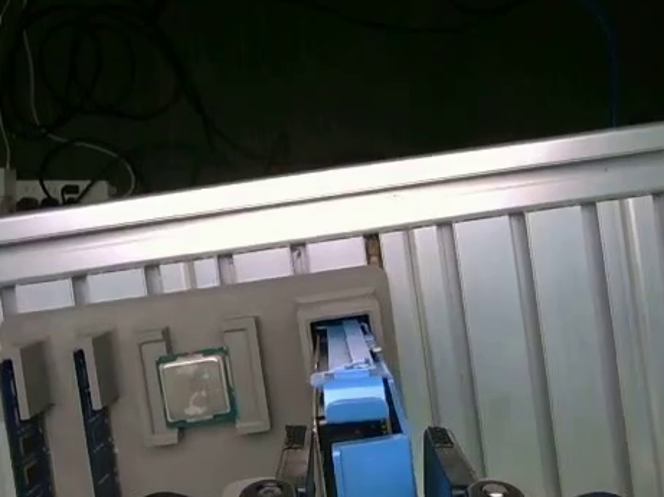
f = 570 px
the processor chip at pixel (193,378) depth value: 11.3 inches.
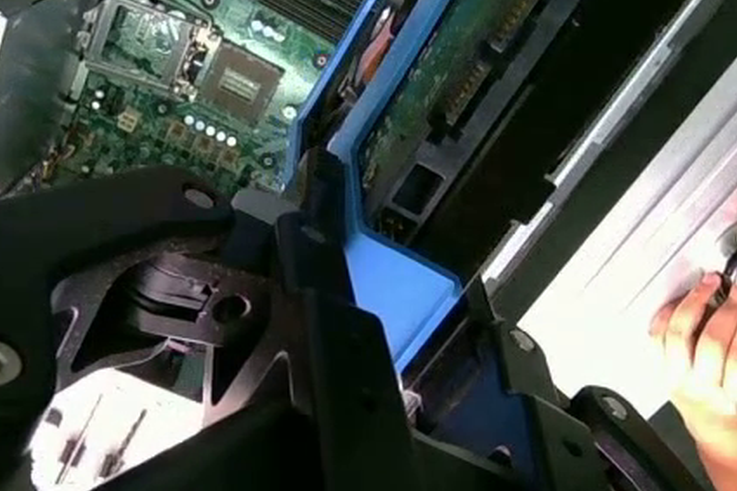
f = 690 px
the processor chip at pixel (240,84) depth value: 16.7 inches.
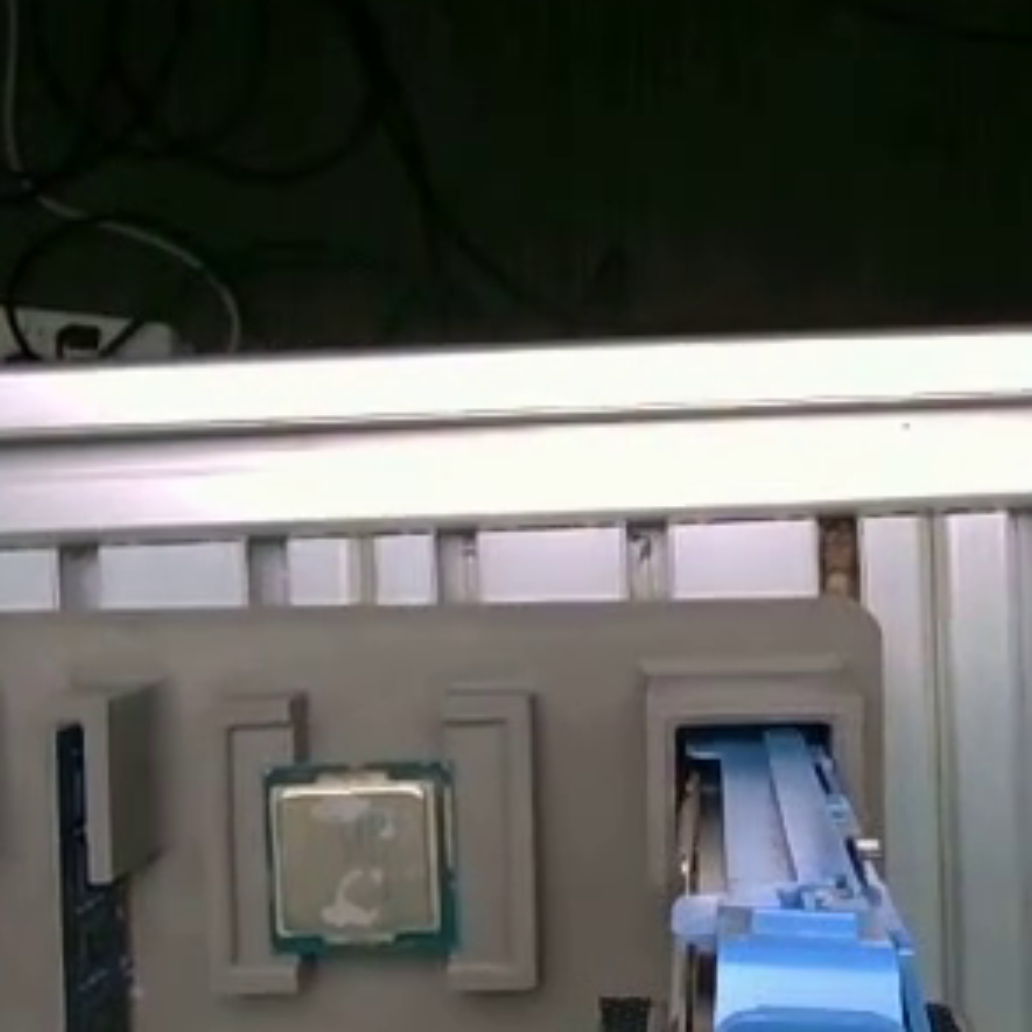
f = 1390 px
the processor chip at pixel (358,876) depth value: 10.7 inches.
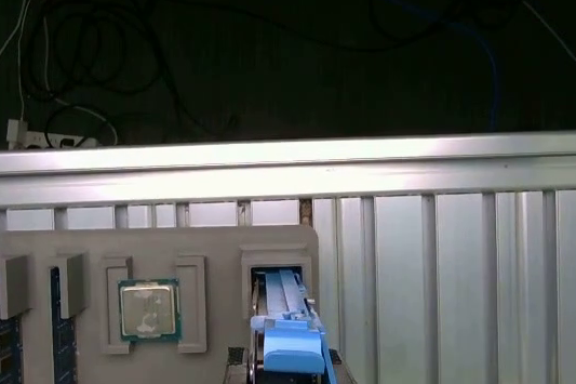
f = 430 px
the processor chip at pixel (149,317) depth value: 10.2 inches.
